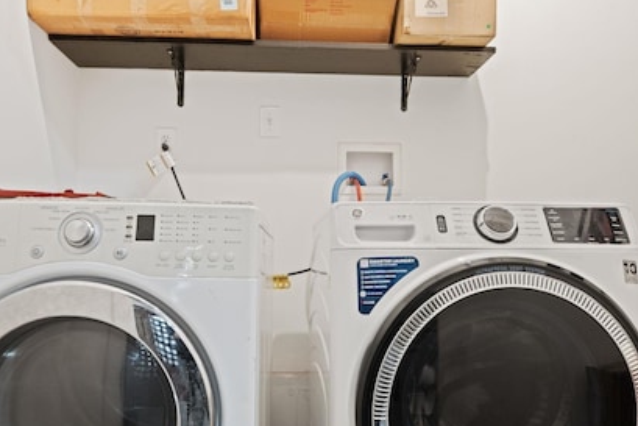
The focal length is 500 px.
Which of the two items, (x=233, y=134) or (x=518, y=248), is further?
(x=233, y=134)

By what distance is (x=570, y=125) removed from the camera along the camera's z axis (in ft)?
6.50

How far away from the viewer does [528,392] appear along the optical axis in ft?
3.30

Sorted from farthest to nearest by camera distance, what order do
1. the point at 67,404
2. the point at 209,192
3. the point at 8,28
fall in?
the point at 209,192, the point at 8,28, the point at 67,404

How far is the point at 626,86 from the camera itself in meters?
2.02

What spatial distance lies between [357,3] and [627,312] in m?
1.14

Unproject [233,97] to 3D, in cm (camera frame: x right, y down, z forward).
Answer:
(-31, -41, 187)

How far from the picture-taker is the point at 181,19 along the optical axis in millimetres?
1504

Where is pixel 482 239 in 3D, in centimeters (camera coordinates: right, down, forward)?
(34, 6, 105)

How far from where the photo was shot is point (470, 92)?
195 centimetres

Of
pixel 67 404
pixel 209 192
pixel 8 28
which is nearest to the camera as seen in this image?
pixel 67 404

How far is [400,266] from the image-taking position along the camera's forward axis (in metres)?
1.03

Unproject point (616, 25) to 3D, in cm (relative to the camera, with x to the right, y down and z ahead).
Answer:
(115, -72, 204)

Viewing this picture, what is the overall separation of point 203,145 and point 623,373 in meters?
1.45

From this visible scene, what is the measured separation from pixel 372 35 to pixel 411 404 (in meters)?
1.19

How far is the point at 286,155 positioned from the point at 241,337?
1022 mm

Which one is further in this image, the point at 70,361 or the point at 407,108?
the point at 407,108

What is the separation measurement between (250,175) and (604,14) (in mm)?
1503

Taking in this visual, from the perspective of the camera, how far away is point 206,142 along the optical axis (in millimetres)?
1851

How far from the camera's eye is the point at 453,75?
6.34 ft

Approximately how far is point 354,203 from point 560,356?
0.52m

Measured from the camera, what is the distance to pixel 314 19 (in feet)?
5.35
